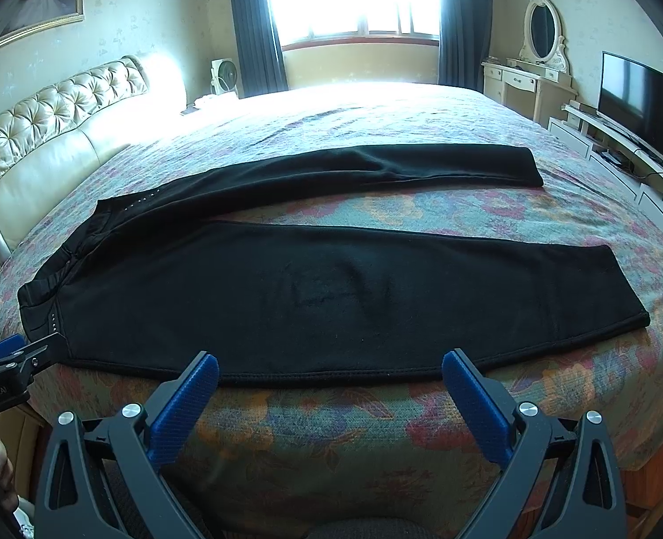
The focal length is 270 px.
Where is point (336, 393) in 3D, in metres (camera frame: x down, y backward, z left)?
(0.082, -0.167, -0.003)

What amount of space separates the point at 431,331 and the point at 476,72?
130.22 inches

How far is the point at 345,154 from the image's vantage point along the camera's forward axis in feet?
1.28

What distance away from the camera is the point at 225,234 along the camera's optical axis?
0.28 m

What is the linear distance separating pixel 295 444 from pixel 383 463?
0.06m

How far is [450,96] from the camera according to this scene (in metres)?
0.98

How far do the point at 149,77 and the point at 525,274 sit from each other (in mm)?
1982

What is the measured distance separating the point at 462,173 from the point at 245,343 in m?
0.38

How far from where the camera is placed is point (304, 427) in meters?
0.15

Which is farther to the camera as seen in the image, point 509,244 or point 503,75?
point 503,75

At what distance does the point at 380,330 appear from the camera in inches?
7.66

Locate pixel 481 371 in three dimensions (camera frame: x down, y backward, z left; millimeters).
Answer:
(72, -164, -107)

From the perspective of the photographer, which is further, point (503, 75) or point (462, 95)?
point (503, 75)

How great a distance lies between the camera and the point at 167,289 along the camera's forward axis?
0.23 meters

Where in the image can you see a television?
[640,103]

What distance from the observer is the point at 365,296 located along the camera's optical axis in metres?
0.21

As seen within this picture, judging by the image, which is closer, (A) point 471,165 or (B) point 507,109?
(A) point 471,165

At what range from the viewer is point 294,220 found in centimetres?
31.8
